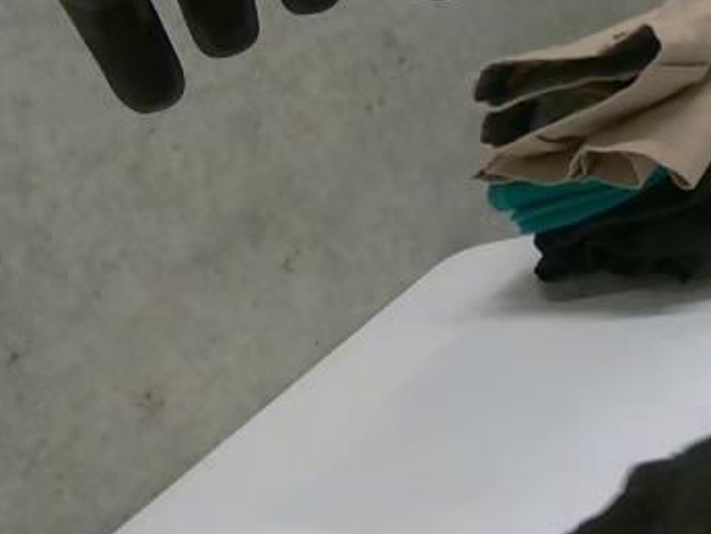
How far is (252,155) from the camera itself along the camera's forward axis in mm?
851

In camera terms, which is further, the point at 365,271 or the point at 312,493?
the point at 365,271

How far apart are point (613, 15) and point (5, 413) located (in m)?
1.176

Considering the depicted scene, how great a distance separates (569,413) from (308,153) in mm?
481

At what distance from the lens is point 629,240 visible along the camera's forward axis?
597mm

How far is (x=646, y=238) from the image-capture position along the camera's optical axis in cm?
58.4

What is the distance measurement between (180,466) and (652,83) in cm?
52.1

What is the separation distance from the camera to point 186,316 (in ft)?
2.556

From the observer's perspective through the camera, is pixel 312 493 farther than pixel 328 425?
No

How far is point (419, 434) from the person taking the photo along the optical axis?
590 millimetres

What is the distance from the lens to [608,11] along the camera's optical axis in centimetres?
139.1

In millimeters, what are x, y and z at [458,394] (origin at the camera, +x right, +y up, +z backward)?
(80, -99, -623)

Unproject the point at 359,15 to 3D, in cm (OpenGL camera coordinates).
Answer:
(0.6, 30.5, -98.0)

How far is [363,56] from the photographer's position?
38.46 inches

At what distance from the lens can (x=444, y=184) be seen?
1.041 m

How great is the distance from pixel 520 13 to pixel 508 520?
37.07 inches

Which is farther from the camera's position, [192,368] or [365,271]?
[365,271]

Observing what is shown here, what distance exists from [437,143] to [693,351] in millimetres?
586

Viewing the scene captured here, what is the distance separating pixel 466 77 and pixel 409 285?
32.2cm

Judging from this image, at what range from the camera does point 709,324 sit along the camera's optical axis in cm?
53.3

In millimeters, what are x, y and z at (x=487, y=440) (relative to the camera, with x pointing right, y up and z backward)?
(88, -115, -534)

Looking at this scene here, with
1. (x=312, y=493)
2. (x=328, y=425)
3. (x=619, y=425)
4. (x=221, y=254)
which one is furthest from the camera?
(x=221, y=254)

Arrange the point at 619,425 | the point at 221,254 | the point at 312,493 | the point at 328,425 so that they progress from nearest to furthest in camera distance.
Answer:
the point at 619,425 < the point at 312,493 < the point at 328,425 < the point at 221,254
